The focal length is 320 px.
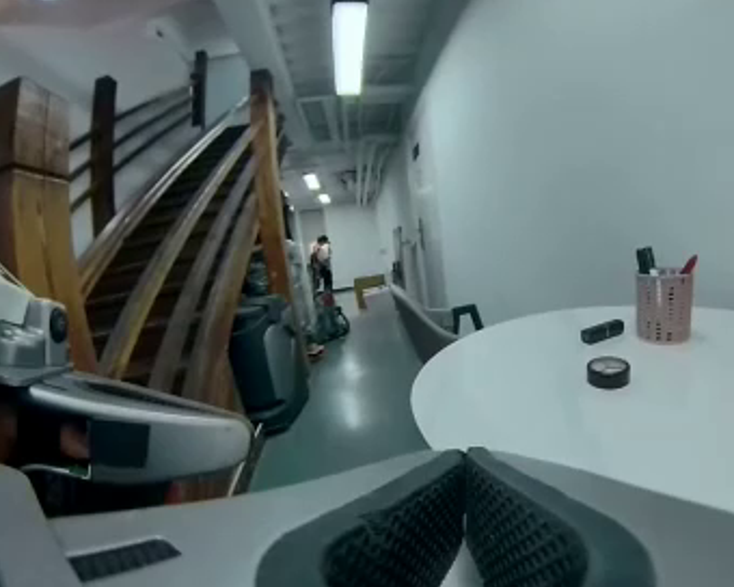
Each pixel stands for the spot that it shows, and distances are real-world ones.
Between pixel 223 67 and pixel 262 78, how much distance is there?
116.38 inches

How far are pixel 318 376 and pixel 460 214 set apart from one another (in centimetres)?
181.6

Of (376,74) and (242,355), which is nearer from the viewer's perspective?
(242,355)

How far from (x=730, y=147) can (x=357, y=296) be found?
4532 millimetres

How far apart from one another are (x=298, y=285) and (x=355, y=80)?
192.5cm

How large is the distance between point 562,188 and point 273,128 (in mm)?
2483

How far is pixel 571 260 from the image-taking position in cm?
92.8

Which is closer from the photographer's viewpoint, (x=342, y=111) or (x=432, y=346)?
(x=432, y=346)

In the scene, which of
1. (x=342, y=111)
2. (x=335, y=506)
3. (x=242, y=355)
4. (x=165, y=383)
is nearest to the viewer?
(x=335, y=506)

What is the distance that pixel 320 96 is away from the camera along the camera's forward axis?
10.467ft

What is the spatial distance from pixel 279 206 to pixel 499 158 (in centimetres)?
187.8

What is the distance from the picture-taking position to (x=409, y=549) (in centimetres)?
7.4

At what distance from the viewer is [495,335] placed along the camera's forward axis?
54.4cm

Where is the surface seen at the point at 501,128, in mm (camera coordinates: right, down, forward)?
(574, -756, 1283)

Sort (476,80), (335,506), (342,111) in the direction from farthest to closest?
1. (342,111)
2. (476,80)
3. (335,506)

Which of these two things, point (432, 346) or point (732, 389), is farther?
point (432, 346)

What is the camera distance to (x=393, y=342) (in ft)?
11.311

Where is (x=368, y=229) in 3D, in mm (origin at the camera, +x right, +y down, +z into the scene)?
(-2, -937, 4850)

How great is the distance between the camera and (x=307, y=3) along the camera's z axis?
1.973 metres

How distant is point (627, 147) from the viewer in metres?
0.596

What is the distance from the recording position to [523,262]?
1.278 meters

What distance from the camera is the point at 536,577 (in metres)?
0.056

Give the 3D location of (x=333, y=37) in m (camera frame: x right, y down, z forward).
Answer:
(-0.318, -1.691, 1.911)
